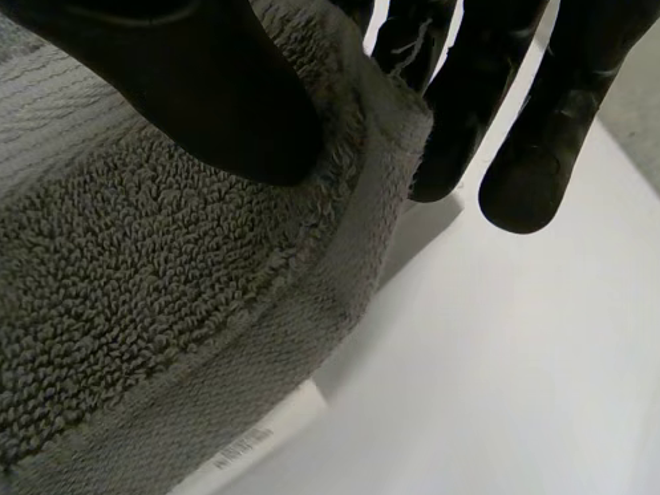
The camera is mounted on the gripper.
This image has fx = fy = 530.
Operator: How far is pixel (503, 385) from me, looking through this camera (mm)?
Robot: 242 mm
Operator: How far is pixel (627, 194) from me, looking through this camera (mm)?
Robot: 494 mm
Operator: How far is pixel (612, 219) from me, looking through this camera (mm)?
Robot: 437 mm
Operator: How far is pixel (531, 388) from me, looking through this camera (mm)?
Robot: 252 mm
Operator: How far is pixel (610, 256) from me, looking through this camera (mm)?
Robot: 389 mm
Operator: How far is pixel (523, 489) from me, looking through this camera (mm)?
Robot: 220 mm
